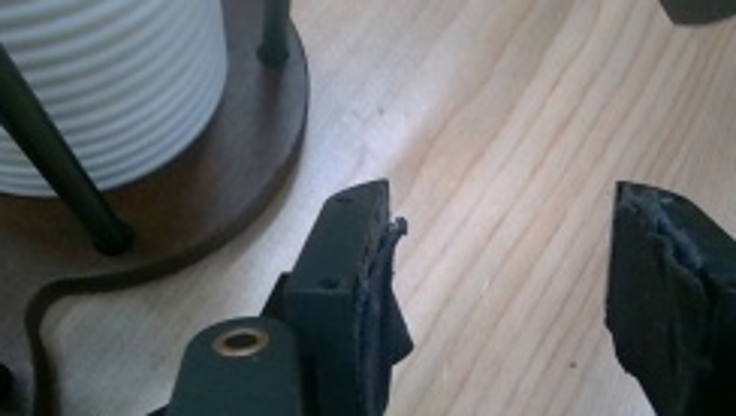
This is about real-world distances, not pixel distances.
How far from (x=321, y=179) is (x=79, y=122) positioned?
0.063m

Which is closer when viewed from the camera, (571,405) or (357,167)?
(571,405)

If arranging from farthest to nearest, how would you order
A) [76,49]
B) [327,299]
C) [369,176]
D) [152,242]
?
[369,176] > [152,242] > [76,49] > [327,299]

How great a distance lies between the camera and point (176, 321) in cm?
16.0

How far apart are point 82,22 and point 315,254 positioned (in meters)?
0.066

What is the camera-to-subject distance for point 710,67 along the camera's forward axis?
0.214 meters

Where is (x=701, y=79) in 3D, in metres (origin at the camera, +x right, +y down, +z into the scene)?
(0.113, -0.043, 0.211)

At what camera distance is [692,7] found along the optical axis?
11.2 cm

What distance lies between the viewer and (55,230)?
0.507ft

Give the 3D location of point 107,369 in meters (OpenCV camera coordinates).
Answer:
(-0.058, 0.037, 0.154)

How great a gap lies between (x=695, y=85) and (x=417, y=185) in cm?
10.5

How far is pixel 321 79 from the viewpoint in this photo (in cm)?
19.4

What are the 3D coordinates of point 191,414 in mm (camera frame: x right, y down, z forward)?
(-16, 19, 62)

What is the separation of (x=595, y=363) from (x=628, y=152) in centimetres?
6.9

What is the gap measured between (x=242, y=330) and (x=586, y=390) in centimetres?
11.6

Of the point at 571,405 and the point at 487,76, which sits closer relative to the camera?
the point at 571,405

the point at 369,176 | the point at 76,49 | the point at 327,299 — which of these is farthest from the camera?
the point at 369,176

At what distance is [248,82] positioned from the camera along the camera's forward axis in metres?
0.178

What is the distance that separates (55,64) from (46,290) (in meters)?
0.055

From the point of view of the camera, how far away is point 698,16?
0.377 ft

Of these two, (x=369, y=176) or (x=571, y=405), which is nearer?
(x=571, y=405)

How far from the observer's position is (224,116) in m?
0.173

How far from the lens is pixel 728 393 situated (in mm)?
71
